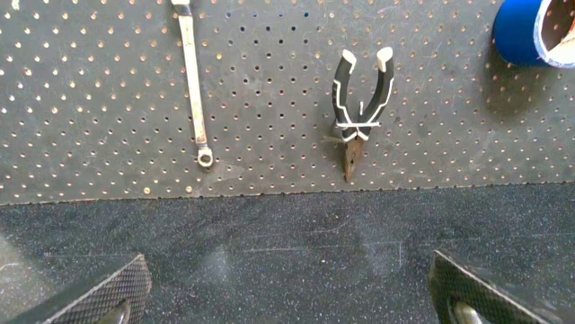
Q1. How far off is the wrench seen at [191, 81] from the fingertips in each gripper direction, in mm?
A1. left: 108 / up: 15 / forward: 231

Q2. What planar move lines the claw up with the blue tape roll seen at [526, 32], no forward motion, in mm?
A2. right: 216 / up: 62

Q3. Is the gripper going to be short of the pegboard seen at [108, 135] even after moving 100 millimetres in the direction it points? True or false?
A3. True.

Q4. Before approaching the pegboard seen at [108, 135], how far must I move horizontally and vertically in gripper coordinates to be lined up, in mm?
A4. left: 213 / down: 45

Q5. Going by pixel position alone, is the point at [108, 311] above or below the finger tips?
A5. Below.

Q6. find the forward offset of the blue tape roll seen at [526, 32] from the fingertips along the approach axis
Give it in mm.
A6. 243

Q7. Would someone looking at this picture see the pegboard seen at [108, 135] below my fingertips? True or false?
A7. False.

